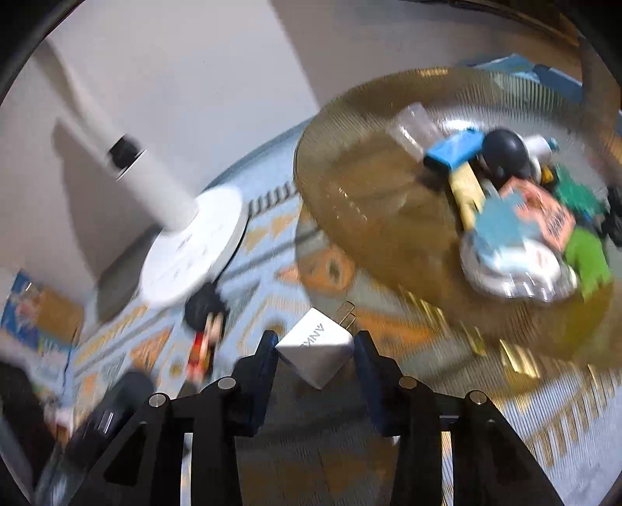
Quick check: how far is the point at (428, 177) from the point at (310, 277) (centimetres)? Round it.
About 12 centimetres.
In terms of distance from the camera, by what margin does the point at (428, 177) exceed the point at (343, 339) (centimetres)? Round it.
About 5 centimetres.
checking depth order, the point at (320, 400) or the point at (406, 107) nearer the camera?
The point at (320, 400).
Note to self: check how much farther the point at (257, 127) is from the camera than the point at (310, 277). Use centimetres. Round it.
About 8 centimetres.
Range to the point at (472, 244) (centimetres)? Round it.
About 11 centimetres.
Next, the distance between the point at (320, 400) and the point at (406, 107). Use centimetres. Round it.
About 22 centimetres.
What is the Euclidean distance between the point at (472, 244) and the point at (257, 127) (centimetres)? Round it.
About 26 centimetres.
